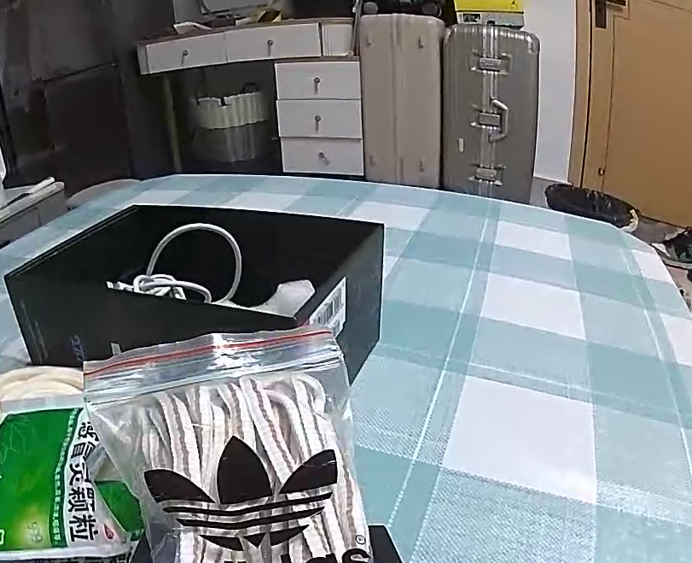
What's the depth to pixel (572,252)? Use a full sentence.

The range from the camera to pixel (572,252) is 18.7 inches.

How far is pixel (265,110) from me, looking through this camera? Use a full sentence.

The estimated depth of pixel (265,110) from the camera is 85.9 inches.

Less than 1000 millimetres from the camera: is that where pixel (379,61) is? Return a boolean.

False

